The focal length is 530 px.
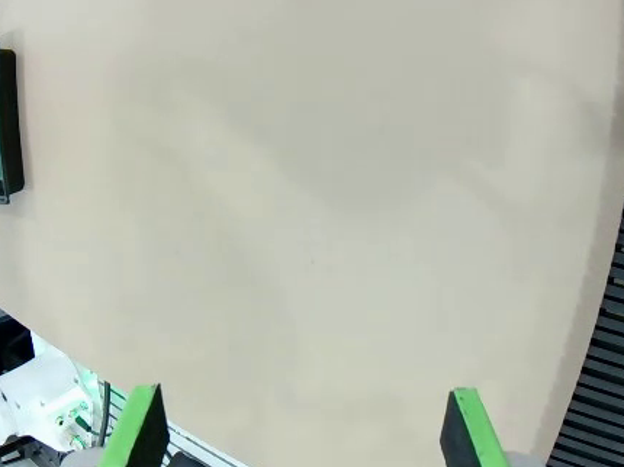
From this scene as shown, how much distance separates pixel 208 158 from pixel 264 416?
203 millimetres

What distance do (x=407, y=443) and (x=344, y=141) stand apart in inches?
7.79

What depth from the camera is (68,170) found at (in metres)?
0.476

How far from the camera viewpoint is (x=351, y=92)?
0.291 meters

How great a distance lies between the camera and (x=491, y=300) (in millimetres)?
270

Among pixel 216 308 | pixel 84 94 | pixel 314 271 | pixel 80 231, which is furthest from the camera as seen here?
pixel 80 231

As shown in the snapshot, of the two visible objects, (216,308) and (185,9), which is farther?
(216,308)

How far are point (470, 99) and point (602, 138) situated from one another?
0.232 feet

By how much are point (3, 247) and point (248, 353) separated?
444 millimetres

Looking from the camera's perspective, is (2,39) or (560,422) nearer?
(560,422)

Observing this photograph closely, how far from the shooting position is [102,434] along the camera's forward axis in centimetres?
76.6

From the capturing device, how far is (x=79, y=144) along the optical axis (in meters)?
0.456

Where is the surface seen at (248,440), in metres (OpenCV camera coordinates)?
(-0.052, 0.172, 0.407)

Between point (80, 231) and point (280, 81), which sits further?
point (80, 231)

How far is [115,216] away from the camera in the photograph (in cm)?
44.3

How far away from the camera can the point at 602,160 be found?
0.222m

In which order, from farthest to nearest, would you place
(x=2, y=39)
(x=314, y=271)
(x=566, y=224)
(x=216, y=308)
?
(x=2, y=39), (x=216, y=308), (x=314, y=271), (x=566, y=224)

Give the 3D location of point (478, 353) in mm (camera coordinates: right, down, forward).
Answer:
(95, 67, 280)

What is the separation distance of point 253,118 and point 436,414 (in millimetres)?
223

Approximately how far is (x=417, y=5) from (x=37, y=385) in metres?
0.835

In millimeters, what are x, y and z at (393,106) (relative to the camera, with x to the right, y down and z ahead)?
(45, -70, 279)

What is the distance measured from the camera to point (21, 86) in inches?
19.93

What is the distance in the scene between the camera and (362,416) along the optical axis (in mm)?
336
